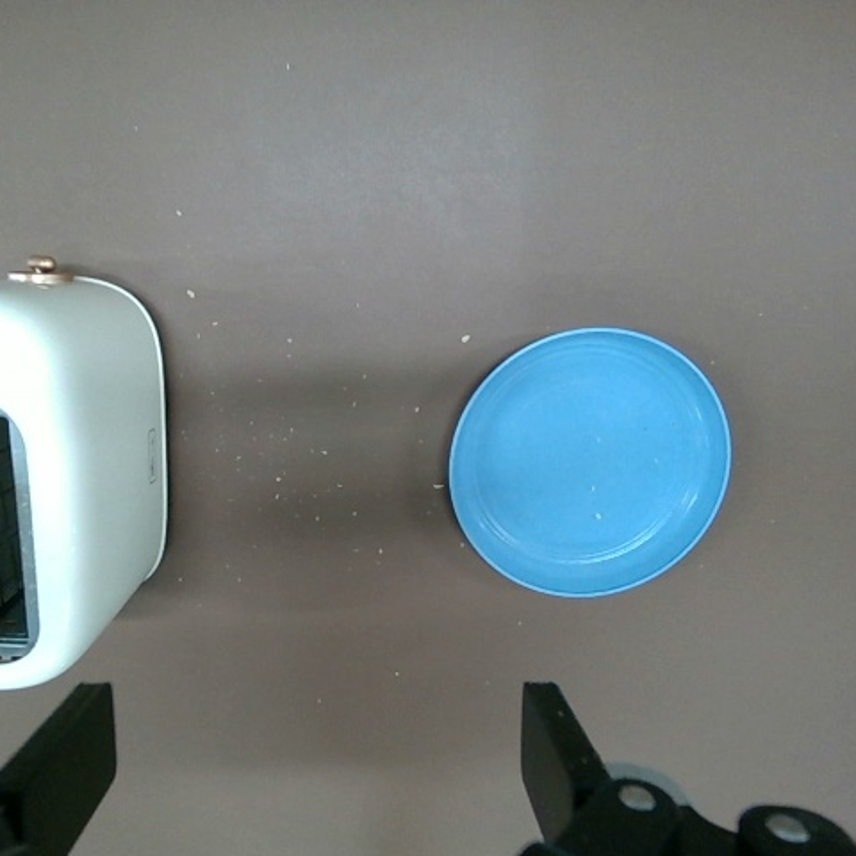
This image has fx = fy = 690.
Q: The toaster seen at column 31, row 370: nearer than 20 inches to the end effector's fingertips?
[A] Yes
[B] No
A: [A]
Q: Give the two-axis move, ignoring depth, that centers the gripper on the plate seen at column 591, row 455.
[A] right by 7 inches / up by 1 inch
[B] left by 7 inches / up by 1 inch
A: [A]
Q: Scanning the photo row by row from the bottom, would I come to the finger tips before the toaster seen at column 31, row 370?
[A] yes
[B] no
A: [A]
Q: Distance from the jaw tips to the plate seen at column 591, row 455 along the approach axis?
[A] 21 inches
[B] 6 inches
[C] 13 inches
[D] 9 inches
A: [C]
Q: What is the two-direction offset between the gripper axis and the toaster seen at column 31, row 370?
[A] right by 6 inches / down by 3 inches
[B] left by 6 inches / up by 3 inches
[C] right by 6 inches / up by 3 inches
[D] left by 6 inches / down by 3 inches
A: [B]
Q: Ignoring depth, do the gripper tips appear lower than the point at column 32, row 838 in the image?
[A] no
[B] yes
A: [A]
